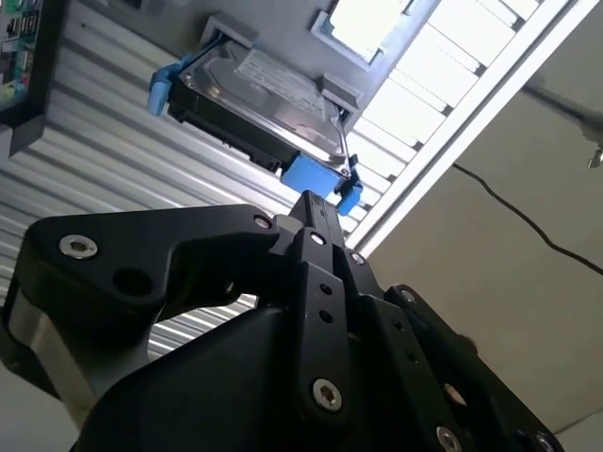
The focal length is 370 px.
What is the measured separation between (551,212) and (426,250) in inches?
17.91

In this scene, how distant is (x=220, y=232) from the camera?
0.313 ft

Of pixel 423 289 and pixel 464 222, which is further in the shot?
pixel 423 289

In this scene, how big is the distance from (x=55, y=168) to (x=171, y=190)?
117mm

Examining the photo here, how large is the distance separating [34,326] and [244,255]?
50mm

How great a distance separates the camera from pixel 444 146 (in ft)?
1.16

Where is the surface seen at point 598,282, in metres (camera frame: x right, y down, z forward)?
(1.222, 0.237, 1.511)

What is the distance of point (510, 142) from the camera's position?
1.18 meters

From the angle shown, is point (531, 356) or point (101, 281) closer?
point (101, 281)

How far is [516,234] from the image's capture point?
54.64 inches

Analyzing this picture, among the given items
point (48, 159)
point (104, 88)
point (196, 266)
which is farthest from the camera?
point (48, 159)

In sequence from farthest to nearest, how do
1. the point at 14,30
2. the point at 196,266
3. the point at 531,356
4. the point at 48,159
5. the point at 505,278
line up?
1. the point at 531,356
2. the point at 505,278
3. the point at 48,159
4. the point at 14,30
5. the point at 196,266

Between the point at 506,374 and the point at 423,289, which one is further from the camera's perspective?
the point at 506,374

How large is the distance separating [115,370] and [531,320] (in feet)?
6.47

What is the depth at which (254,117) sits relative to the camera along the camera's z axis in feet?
0.60

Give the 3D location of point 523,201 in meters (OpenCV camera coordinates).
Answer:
(0.785, -0.082, 1.303)

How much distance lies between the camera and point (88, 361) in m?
0.06

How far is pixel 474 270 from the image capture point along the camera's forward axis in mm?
1499

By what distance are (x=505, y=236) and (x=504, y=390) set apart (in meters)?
1.49

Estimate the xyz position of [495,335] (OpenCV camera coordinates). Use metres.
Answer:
(0.911, 0.519, 1.733)

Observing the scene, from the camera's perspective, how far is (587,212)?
132.0 cm

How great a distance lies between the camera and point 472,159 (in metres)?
1.21

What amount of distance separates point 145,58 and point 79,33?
53 mm
